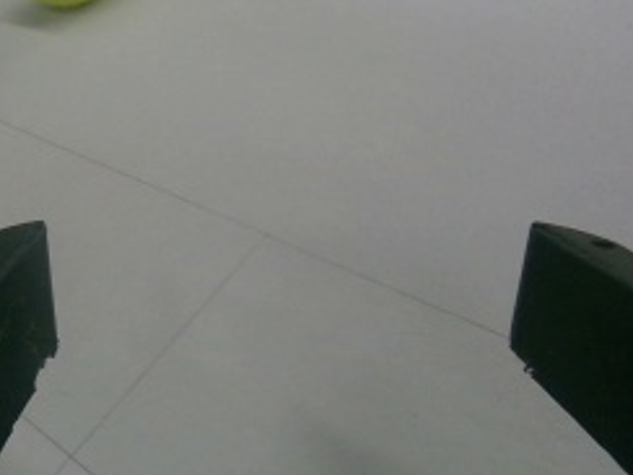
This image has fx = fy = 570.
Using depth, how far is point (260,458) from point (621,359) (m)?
Measured point to point, point (260,458) and point (621,359) are 0.093 meters apart.

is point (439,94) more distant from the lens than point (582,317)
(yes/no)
yes

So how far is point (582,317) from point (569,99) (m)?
A string stretched from point (582,317) to point (569,99) would measure 0.179 meters.

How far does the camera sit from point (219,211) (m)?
The range from the camera to point (219,211) is 0.207 meters.

